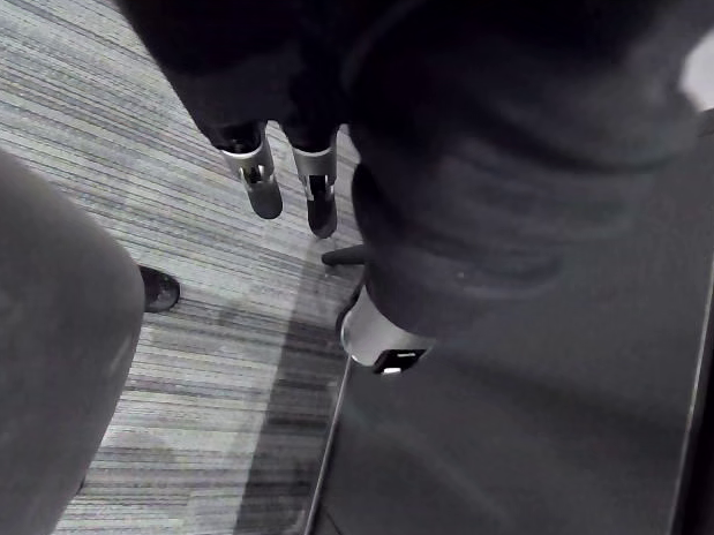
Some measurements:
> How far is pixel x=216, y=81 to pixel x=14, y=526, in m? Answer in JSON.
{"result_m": 0.140}
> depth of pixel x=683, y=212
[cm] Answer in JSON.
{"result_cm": 20.1}
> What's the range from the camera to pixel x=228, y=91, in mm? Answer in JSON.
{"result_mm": 86}
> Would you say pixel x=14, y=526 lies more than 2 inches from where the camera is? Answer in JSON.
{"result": true}
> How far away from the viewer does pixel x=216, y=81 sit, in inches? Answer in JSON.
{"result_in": 3.2}
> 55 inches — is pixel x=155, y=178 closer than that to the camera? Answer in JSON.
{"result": true}
